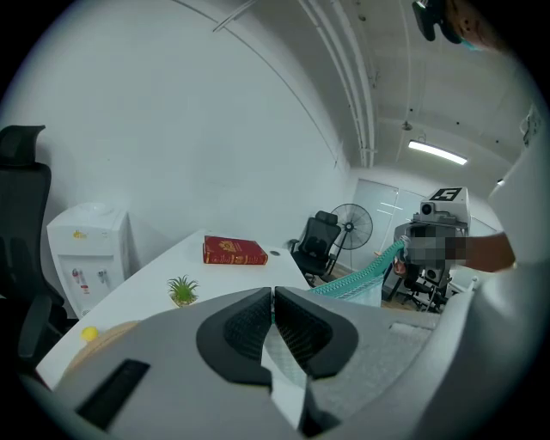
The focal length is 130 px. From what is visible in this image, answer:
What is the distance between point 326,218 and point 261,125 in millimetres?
1601

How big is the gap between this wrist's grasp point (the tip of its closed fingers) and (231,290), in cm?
34.3

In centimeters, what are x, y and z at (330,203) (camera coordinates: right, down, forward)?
(119.5, -37.7, 262.8)

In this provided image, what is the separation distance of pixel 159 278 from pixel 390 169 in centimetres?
443.9

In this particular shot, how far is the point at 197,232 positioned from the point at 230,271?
41.1 centimetres

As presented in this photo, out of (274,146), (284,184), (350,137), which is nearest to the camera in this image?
(274,146)

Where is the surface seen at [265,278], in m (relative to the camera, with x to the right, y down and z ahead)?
(-0.034, 0.235, 0.496)

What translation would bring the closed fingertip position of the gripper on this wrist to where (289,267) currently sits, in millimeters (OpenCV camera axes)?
(69, 192, 542)

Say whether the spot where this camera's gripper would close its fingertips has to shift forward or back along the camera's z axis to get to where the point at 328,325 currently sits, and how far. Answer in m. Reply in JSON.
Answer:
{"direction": "back", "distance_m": 0.062}

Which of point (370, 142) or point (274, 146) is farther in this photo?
point (370, 142)

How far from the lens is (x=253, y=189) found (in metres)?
1.08

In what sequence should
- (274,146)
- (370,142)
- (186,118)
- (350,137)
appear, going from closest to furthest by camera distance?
(186,118), (274,146), (370,142), (350,137)

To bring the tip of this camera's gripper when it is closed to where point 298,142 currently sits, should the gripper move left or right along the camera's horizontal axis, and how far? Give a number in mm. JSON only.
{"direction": "right", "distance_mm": 262}

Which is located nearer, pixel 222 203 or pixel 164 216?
pixel 164 216

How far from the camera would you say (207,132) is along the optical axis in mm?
656

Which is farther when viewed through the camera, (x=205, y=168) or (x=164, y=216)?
(x=205, y=168)

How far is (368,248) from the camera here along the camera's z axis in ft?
9.49

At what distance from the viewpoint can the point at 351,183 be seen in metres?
3.26

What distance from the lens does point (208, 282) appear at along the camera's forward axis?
37.2cm

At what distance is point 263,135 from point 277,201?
2.144 feet

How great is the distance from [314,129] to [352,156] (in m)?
2.53

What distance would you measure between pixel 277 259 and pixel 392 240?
3452mm

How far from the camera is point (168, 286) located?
28.7 centimetres

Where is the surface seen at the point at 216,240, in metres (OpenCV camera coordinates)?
(-0.278, 0.094, 0.593)

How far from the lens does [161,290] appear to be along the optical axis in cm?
25.9

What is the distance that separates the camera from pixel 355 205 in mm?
2117

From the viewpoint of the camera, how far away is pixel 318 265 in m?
1.72
